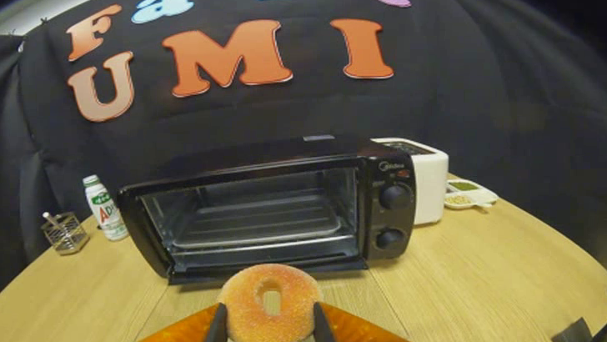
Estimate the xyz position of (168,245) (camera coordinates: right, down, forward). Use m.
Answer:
(-0.187, 0.115, 0.333)

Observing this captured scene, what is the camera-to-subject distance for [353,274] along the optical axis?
1.148ft

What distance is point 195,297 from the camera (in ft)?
1.034

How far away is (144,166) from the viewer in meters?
0.915

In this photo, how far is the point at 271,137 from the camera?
925 millimetres

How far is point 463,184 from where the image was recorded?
64.2 cm

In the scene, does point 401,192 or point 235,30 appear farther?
point 235,30

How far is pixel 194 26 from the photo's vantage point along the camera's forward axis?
767 mm

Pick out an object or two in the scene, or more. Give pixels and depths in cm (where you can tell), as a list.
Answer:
- sugared orange doughnut [270,306]
- wooden table [480,278]: 29.9 cm
- wire holder [65,233]
- black toaster oven [272,207]: 46.4 cm
- white appliance [428,182]: 44.0 cm
- white bottle [105,208]: 50.1 cm

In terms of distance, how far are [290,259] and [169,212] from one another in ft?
0.638

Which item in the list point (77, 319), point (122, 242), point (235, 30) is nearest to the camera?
point (77, 319)

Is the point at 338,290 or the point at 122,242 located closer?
the point at 338,290

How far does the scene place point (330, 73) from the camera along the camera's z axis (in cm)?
86.5

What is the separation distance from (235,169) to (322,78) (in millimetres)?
683

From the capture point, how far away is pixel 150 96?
2.745ft

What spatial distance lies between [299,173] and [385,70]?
0.755m

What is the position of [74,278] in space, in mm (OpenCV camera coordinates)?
(-446, 221, 351)

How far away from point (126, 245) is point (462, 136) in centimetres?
116.9
